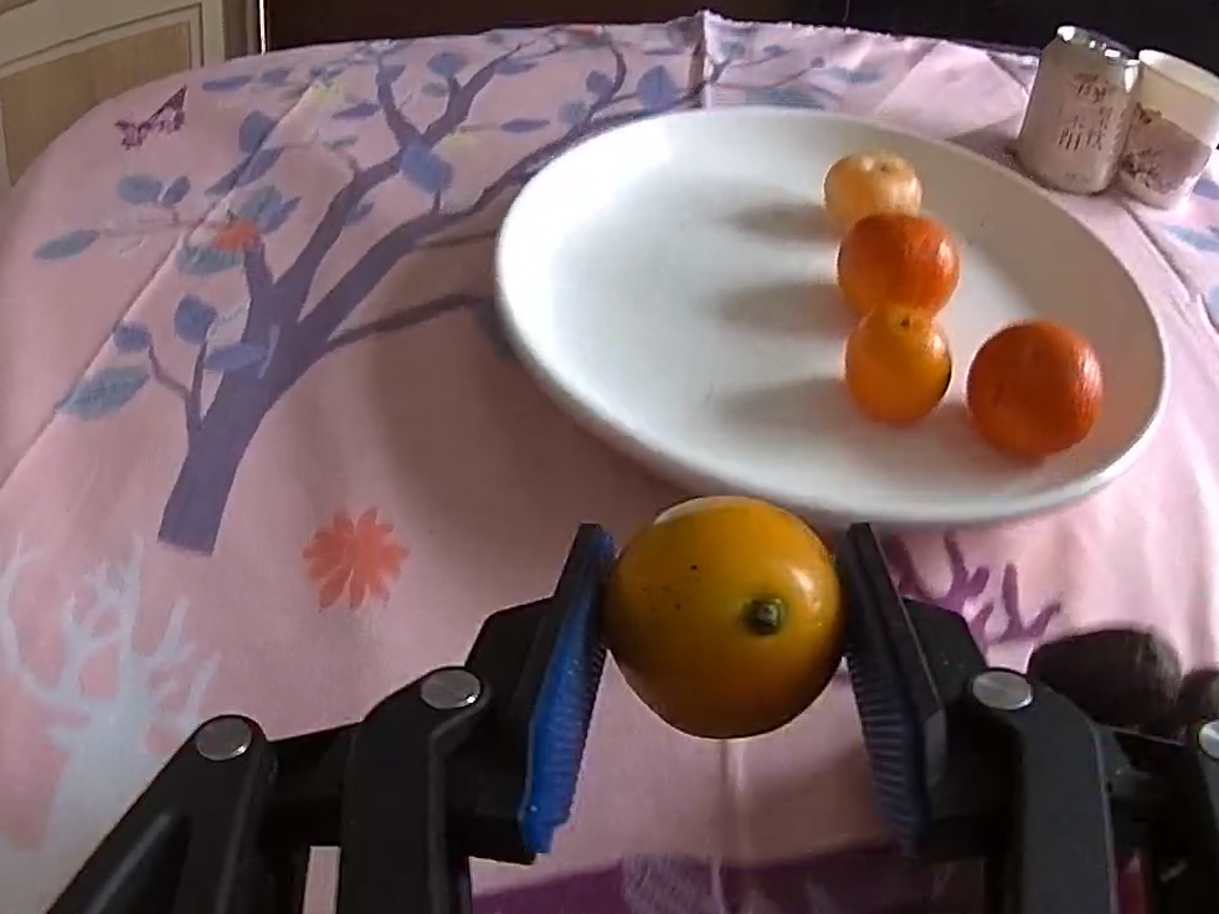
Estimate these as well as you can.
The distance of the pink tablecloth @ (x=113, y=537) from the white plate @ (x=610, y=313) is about 7.7 inches.
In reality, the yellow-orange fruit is 1.3 inches wide.
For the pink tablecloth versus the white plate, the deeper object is the white plate.
